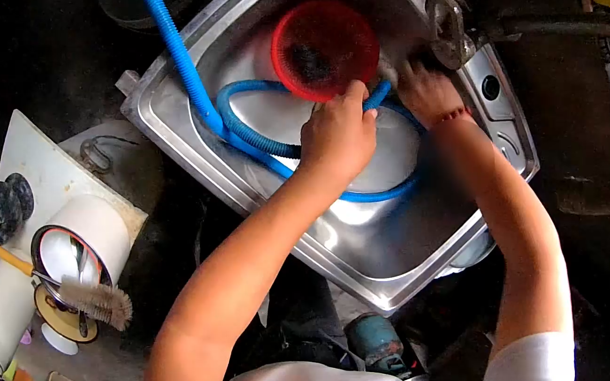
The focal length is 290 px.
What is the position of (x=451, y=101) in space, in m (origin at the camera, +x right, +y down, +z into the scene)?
(0.195, -0.126, 0.343)

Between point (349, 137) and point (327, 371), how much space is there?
0.241m

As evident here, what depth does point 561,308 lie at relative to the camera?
17.5 cm

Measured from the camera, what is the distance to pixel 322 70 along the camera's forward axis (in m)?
0.453

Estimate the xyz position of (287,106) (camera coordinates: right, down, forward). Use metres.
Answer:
(-0.035, -0.155, 0.517)

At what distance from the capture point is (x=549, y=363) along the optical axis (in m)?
0.139

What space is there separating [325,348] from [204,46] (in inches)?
16.39

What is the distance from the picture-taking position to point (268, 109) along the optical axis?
0.506 metres

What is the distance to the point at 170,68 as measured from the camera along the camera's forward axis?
0.283 meters

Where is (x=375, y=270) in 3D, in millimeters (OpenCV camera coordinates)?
(111, 127, 437)

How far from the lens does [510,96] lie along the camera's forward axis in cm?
34.4

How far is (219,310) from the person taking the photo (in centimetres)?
22.9

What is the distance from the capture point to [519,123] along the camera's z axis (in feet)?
1.198

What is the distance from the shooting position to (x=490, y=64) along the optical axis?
325 millimetres

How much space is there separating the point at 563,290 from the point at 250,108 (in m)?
0.531

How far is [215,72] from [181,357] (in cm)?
41.6
